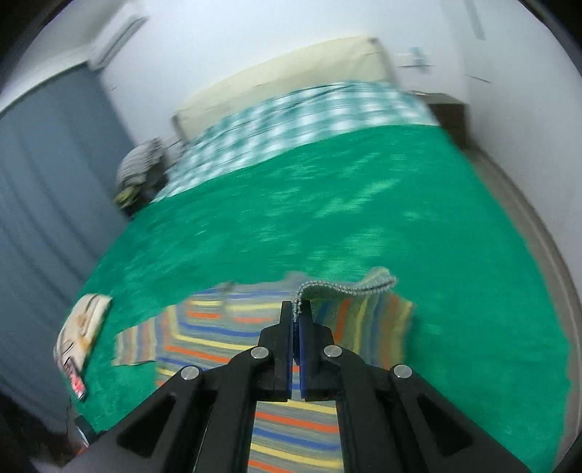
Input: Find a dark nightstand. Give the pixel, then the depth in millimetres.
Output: (447,113), 906 mm
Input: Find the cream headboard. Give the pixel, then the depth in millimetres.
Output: (284,76), 1109 mm
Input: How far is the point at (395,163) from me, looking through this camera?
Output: About 538 mm
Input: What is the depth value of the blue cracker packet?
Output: I can't see the blue cracker packet here.
